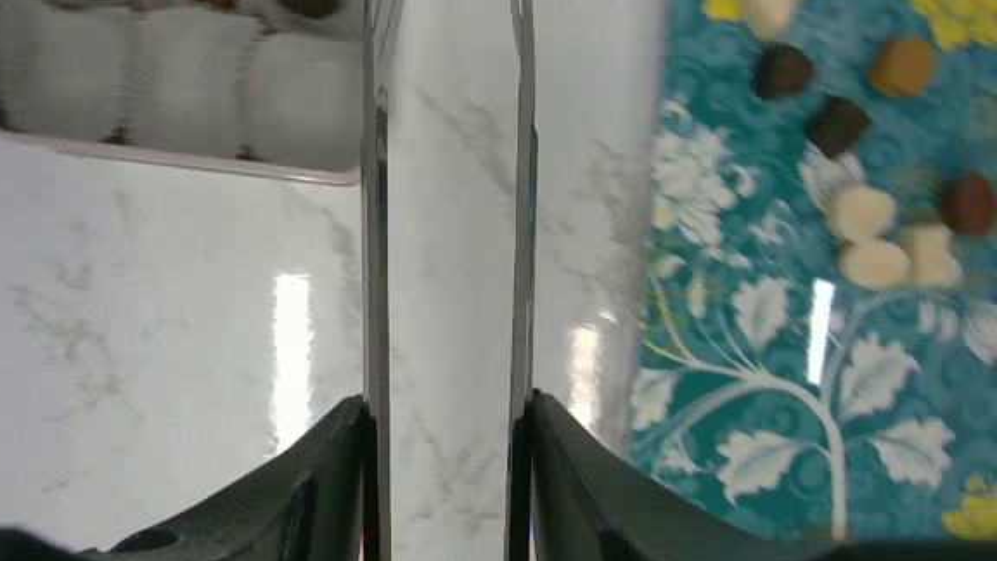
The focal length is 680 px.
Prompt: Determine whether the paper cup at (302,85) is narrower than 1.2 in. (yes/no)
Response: No.

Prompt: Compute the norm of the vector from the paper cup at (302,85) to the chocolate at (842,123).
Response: 11.5 in.

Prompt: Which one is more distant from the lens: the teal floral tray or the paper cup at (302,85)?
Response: The teal floral tray.

